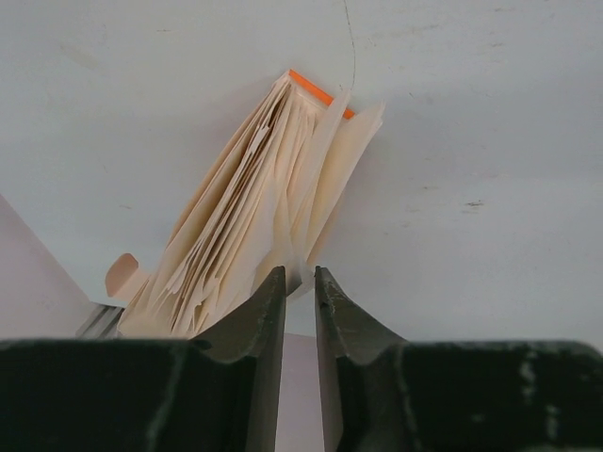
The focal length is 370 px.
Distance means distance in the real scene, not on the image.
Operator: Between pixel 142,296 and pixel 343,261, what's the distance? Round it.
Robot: Around 6 inches
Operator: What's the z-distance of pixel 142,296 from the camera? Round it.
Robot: Around 8 inches
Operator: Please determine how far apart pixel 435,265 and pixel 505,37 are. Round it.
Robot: Around 6 inches
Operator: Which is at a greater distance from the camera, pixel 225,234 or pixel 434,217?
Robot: Pixel 434,217
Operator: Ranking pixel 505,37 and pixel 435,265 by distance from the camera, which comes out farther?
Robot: Pixel 435,265
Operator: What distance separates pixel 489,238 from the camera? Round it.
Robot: Around 9 inches
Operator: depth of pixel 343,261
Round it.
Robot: Around 12 inches
